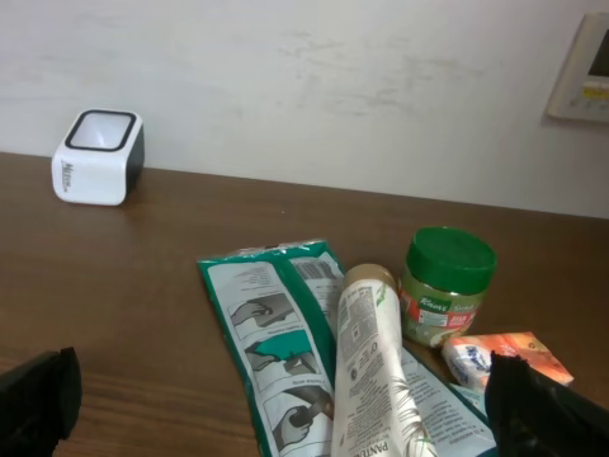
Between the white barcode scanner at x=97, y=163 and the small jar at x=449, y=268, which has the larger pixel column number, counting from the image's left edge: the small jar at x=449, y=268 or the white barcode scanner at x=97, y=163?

The small jar.

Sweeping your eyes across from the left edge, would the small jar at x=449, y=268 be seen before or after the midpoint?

After.

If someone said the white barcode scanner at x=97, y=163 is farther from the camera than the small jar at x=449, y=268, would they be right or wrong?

Right.

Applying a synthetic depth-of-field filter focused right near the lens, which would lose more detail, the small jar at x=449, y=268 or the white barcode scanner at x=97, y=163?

The white barcode scanner.

